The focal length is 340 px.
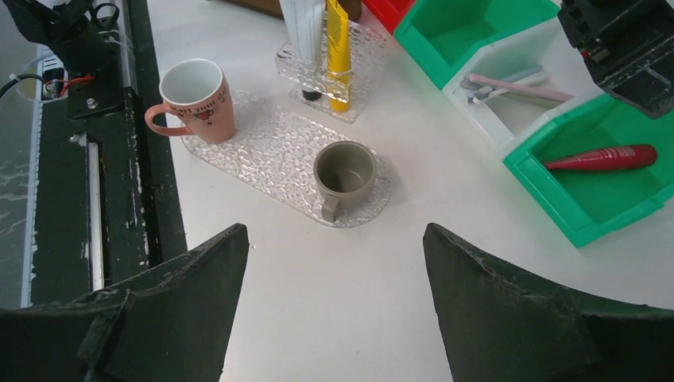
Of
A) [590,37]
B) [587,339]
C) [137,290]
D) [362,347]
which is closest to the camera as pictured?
[587,339]

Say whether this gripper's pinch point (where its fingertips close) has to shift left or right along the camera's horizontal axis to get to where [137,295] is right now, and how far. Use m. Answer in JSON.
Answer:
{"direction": "left", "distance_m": 0.042}

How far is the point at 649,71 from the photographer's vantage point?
0.756 ft

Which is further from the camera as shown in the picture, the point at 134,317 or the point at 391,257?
the point at 391,257

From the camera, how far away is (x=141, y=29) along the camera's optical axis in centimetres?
55.3

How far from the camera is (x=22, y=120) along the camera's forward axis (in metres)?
0.457

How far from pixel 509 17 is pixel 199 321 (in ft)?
1.906

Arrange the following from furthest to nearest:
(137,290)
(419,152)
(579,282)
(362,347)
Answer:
(419,152)
(579,282)
(362,347)
(137,290)

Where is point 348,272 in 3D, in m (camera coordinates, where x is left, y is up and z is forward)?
(-0.009, -0.086, 0.363)

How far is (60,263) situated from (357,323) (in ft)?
1.065

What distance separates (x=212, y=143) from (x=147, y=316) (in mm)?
396

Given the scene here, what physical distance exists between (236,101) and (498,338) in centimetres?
45.9

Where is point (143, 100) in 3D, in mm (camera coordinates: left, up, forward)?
(282, 130, 489)

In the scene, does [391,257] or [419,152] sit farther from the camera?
[419,152]

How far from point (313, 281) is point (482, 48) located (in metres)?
0.335

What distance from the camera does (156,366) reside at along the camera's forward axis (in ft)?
0.239

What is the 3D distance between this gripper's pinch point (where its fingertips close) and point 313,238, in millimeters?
236

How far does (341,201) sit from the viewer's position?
35.4 cm

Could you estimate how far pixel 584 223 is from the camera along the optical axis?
340 mm

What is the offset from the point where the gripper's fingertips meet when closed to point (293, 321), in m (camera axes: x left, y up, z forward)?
(0.044, -0.113, 0.192)

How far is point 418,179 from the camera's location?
41.4cm

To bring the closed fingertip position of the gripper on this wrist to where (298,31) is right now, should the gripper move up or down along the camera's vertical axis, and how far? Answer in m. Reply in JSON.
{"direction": "up", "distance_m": 0.191}

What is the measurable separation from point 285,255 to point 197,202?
12.7 centimetres

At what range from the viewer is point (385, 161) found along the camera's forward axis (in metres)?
0.426

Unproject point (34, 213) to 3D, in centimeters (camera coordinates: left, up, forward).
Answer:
(35.4, -2.6, 39.3)

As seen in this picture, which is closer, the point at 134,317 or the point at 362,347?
the point at 134,317

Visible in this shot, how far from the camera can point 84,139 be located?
1.446 feet
